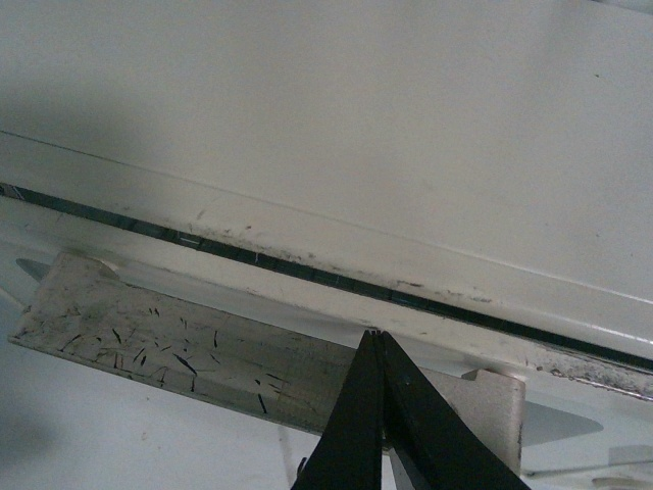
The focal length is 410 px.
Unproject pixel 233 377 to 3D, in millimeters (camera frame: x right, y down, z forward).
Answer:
(-22, 30, 97)

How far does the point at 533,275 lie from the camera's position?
99 millimetres

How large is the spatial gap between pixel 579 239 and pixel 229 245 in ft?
0.295

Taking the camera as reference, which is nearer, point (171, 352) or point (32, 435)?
point (171, 352)

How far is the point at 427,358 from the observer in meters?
0.104

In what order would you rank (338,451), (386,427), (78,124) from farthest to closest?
(78,124) > (386,427) > (338,451)

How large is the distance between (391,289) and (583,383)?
5.2 cm

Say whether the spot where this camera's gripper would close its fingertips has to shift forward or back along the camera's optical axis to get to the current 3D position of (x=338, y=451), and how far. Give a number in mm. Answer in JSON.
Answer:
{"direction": "back", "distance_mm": 36}

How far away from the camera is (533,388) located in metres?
0.106

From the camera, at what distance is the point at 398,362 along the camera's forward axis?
0.277ft

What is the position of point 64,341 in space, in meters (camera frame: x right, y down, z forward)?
(-0.064, 0.022, 0.098)

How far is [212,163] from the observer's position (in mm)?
109

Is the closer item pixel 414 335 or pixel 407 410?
pixel 407 410

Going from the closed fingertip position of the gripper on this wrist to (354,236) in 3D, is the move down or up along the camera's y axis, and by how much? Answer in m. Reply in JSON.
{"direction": "up", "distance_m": 0.026}

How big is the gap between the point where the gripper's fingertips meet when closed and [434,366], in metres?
0.023

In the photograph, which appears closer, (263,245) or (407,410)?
(407,410)

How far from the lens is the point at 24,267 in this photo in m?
0.148

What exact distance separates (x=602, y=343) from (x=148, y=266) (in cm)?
11.2

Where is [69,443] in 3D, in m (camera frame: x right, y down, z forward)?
(-0.158, 0.119, 0.247)

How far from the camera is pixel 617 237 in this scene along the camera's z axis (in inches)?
4.13

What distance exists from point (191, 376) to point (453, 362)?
0.213 ft

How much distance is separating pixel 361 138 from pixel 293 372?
6.5 centimetres

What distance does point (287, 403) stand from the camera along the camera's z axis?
0.313 feet

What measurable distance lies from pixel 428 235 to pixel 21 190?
106 millimetres

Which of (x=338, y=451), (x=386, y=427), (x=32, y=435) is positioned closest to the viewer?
(x=338, y=451)

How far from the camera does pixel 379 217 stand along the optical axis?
0.342 feet

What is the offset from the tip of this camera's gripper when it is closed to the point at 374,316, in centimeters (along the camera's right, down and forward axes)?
(0.4, -0.6, -0.2)
